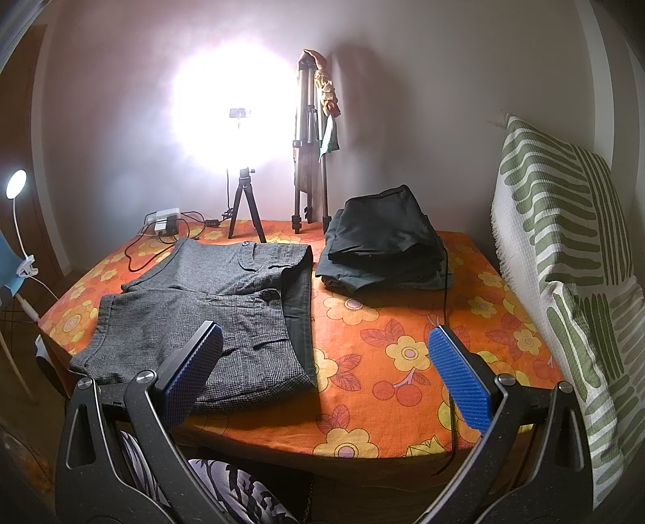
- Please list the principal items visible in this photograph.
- Garments, tripods, bright light, patterned tablecloth, striped fabric, cables, gripper jaws
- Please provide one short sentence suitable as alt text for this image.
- Two gripper jaws with blue pads face dark garments on a floral-covered table beneath a bright light.
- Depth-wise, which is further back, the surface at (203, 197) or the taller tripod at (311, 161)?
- the surface at (203, 197)
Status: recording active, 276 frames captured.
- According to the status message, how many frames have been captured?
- 276 frames
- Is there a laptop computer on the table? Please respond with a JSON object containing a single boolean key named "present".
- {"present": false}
